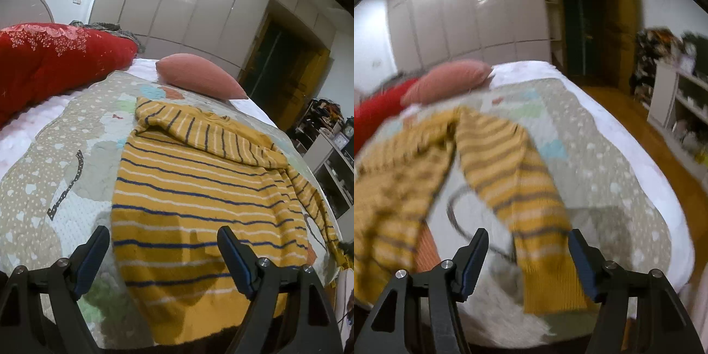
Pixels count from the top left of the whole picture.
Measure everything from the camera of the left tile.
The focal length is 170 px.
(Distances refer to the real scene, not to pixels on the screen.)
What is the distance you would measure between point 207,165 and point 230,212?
10.3 centimetres

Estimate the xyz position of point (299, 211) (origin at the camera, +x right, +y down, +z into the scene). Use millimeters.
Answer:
(277, 74, 299)

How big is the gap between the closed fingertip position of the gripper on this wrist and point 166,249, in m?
0.051

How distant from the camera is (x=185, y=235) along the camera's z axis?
7.11 inches

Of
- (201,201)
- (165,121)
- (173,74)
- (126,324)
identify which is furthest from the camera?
(173,74)

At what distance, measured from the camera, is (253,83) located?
2627 millimetres

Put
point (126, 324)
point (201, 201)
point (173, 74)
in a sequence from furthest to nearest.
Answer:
point (173, 74), point (201, 201), point (126, 324)

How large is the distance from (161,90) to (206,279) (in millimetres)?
553

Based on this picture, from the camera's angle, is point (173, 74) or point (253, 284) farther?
point (173, 74)

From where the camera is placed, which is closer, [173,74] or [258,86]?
[173,74]

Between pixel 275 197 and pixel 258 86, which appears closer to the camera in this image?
pixel 275 197

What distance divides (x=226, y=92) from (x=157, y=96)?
33.7 centimetres

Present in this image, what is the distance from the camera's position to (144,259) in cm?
14.7

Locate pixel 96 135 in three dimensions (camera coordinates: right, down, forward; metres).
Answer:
(-0.143, -0.075, 0.270)

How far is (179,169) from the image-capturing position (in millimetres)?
271

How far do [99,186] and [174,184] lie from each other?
0.105 meters

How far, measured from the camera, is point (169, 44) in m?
1.623

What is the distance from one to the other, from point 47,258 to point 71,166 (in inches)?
5.15

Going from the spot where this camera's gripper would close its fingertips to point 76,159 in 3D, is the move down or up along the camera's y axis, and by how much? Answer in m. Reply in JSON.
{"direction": "up", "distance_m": 0.067}

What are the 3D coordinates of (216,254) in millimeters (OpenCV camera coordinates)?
(47, 89, 176)

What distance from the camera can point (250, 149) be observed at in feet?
1.266

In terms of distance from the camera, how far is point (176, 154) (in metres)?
0.298

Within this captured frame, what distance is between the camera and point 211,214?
223 mm

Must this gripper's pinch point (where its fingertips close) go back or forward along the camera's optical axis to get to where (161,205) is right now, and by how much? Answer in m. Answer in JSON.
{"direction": "forward", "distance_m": 0.076}

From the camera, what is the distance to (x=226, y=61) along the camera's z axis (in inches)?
69.83

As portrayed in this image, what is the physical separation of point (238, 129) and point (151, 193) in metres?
0.372

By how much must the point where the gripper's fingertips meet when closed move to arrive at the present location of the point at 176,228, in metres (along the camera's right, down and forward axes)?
(0.011, 0.018, 0.055)
